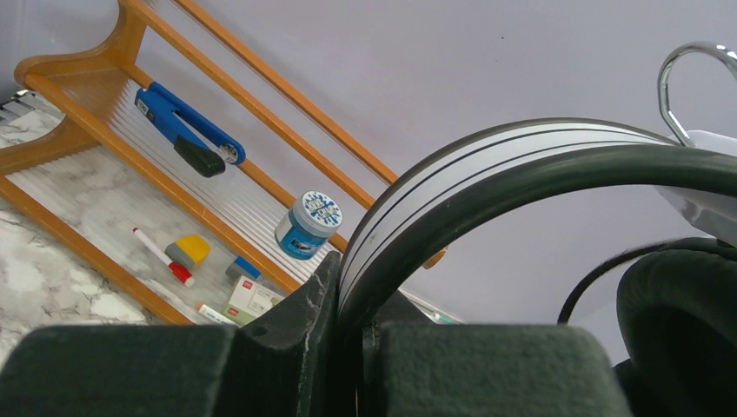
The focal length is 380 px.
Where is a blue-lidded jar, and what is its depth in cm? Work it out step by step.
Pixel: (310, 221)
Edge pixels: (283, 250), (331, 199)
Size in the image = √((331 - 283)² + (250 - 199)²) = 70 px
Physical size ≈ 9.0 cm
Depth = focal length × physical size / size in the image = 380 × 9.0 / 70 = 48.9 cm
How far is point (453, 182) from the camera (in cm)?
8.7
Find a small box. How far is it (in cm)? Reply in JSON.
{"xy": [254, 299], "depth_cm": 53.0}
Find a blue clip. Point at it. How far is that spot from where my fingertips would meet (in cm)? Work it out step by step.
Where the fingertips would meet: pixel (353, 260), depth ≈ 14.9 cm
Blue clip: pixel (160, 104), depth ≈ 48.7 cm
Forward = object depth - fingertip depth = 48.7 - 14.9 = 33.8 cm
Right of the fingertips ≈ -26.9 cm
Down from the fingertips ≈ -16.0 cm
Total distance = √(forward² + right² + down²) = √(33.8² + (-26.9)² + (-16.0)²) = 46.1 cm
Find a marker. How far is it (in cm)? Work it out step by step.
Pixel: (180, 271)
Edge pixels: (136, 228), (192, 284)
Size in the image = √((192 - 136)² + (284 - 228)²) = 79 px
Physical size ≈ 11.1 cm
Depth = focal length × physical size / size in the image = 380 × 11.1 / 79 = 53.4 cm
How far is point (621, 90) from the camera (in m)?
0.558
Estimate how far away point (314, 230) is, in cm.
46.0
